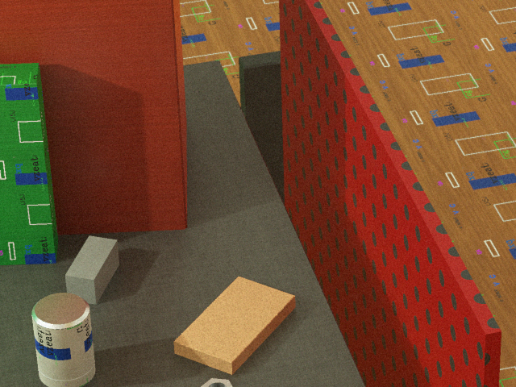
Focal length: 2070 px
Q1. Looking at this photo, what's the depth of the point at [222, 131]?
A1. 3.18 m

Q2. What depth would a depth sensor at the camera report for the box at pixel [235, 325]?
A2. 2.75 m

Q3. Is the can at pixel [64, 340] out past 1 m from the camera? (yes/no)
A3. yes

Q4. Depth estimate for the point at [466, 299], please.
A4. 2.53 m

Q5. How far does the block at pixel [93, 268] lie from the point of view of this shot?
A5. 2.83 m

